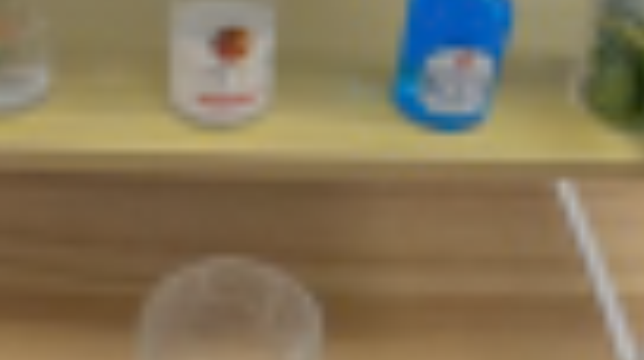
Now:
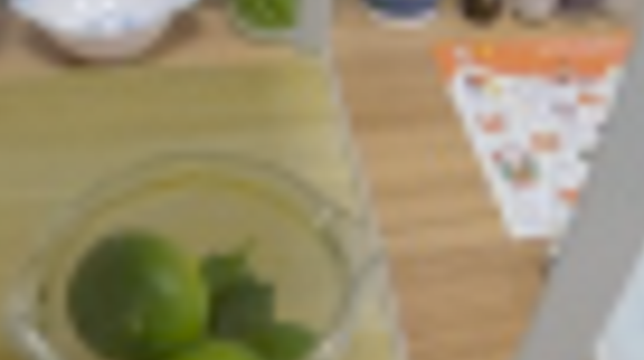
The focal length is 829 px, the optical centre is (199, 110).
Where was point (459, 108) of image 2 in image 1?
hidden
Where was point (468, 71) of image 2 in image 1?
hidden
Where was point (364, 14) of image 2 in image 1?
out of view
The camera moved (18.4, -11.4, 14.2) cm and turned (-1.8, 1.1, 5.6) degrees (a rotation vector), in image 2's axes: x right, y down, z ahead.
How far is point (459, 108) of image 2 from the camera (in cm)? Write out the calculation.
Same point in image 1: hidden, so can't triangulate
Depth: about 52.8 cm
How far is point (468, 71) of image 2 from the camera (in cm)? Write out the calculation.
Same point in image 1: hidden, so can't triangulate
Depth: about 55.8 cm
